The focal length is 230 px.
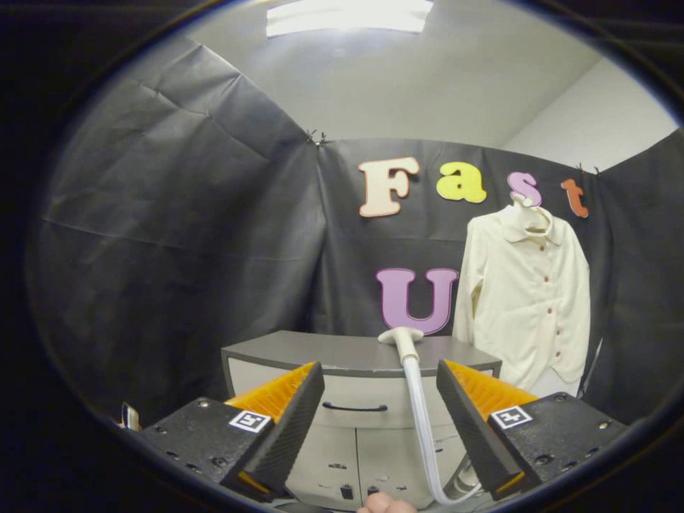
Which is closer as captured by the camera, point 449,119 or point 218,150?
point 218,150

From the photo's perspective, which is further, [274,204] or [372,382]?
[274,204]

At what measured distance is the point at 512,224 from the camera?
49.1 cm

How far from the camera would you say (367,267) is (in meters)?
0.905

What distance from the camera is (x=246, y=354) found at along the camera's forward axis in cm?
35.0

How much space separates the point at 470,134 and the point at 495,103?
0.611 m

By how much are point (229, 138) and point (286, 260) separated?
478 millimetres

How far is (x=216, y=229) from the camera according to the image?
554 mm

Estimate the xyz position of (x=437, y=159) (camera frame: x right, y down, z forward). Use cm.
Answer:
(42.9, -53.8, 95.7)

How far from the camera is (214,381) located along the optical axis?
477 mm

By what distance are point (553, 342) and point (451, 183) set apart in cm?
83.8

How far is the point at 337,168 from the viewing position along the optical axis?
40.23 inches

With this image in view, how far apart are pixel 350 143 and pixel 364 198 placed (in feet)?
1.295

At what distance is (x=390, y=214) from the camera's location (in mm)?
921

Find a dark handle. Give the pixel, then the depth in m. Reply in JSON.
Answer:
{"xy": [354, 408], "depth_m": 0.300}

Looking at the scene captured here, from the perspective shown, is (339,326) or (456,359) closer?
(456,359)

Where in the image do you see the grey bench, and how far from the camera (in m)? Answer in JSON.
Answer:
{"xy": [294, 349], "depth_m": 0.426}

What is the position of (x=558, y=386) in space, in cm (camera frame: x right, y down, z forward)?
(55.0, 40.2, 31.1)

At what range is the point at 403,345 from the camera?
1.197 feet
